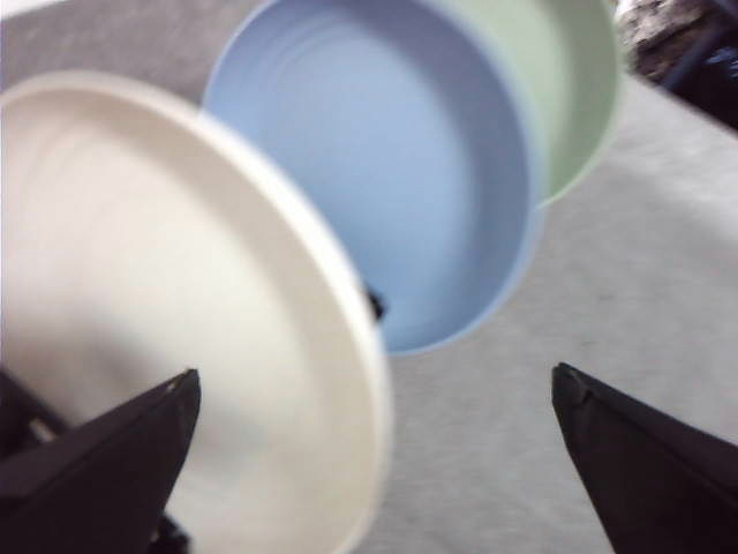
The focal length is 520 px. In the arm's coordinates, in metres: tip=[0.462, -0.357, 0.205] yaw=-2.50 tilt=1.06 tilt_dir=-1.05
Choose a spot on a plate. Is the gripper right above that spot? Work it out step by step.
Plate: at (149, 289)
Where the gripper would land: (340, 470)
Offset right in the picture ≈ -0.082 m
Offset up in the picture ≈ 0.071 m
Picture right, in the arm's axes = (cos(yaw), sin(yaw)) = (cos(-2.50), sin(-2.50)) = (-0.801, -0.598)
Picture up, in the arm's axes = (-sin(yaw), cos(yaw)) = (0.598, -0.801)
Move = offset right × picture right + offset up × picture up = -0.082 × (-0.801, -0.598) + 0.071 × (0.598, -0.801) = (0.108, -0.008) m
Goal = tip + move = (0.462, -0.357) + (0.108, -0.008) = (0.570, -0.365) m
Length of the move = √(0.108² + (-0.008)²) = 0.108 m
Lined up (within 0.02 m)? 0.108 ≥ 0.02, so no
